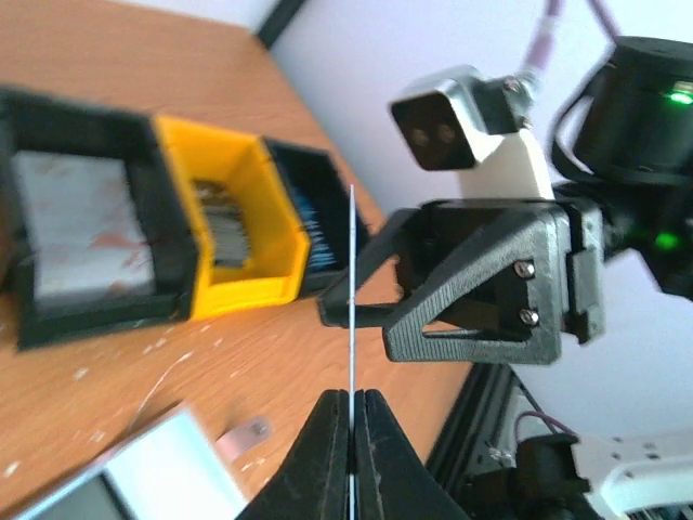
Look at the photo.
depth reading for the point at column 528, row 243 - 166mm
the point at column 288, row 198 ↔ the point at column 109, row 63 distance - 267mm
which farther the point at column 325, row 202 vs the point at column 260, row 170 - the point at column 325, row 202
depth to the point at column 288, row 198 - 444mm
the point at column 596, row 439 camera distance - 426mm
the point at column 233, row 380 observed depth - 385mm
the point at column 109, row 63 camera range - 480mm
